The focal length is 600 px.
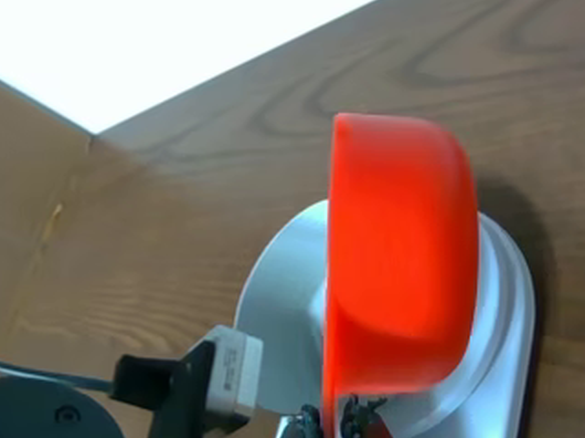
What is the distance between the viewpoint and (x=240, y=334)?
268mm

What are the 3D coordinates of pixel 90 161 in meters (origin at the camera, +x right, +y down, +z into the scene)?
(-0.333, -0.094, 1.003)

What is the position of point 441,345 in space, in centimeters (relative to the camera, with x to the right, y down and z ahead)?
(2.3, 2.0, 8.9)

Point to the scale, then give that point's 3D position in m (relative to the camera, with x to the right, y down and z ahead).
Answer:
(510, 382), at (0.102, 0.076, 0.269)

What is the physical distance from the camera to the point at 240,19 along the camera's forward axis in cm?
64.7

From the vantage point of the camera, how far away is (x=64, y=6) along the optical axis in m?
0.730

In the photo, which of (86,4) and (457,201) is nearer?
(457,201)

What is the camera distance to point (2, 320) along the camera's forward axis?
922 millimetres

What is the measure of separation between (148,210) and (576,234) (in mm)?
534

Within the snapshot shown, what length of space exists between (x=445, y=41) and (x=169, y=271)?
352 mm

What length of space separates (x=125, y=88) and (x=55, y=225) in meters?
0.268

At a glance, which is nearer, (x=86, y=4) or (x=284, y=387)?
(x=284, y=387)

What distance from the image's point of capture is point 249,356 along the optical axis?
0.264m

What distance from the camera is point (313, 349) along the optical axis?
0.346 m

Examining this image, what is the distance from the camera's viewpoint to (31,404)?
16.0cm

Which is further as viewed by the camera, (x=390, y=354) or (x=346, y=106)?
(x=346, y=106)

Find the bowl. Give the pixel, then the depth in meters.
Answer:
[278,283], 0.351 meters

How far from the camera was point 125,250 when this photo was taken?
0.725 meters

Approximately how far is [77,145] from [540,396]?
36.26 inches

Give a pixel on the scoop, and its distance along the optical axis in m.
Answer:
(401, 247), 0.090 m
